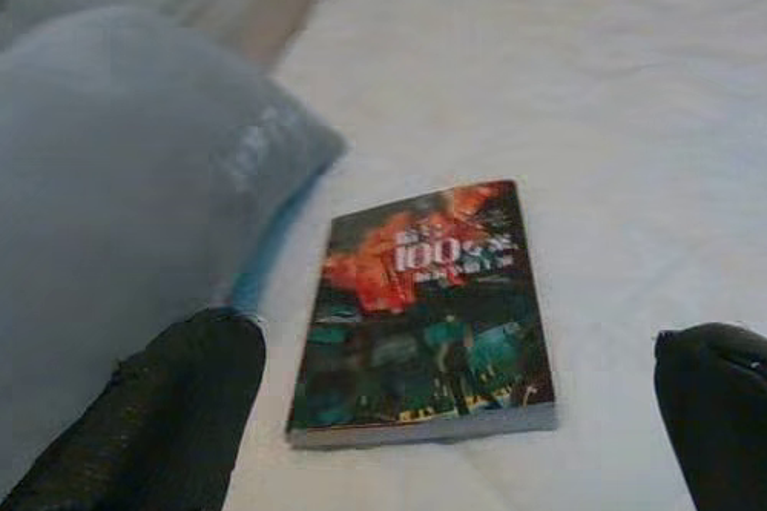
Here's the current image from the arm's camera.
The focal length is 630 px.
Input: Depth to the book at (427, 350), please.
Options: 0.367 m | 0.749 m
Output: 0.367 m
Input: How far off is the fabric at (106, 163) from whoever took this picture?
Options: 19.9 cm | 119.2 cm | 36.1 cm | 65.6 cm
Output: 36.1 cm
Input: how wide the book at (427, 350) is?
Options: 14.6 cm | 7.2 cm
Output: 14.6 cm
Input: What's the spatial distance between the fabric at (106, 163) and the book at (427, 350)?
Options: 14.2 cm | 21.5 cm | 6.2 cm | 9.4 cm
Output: 21.5 cm
